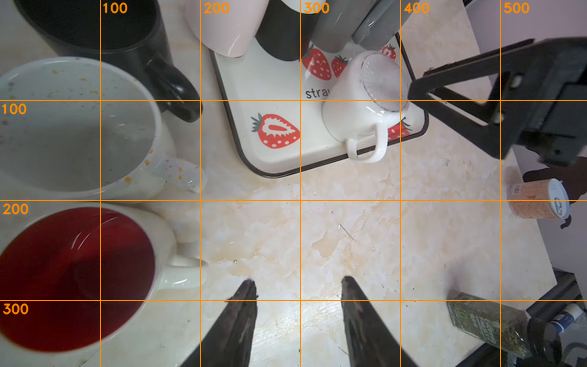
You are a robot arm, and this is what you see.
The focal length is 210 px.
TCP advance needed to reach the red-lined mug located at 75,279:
6 centimetres
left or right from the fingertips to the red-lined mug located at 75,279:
left
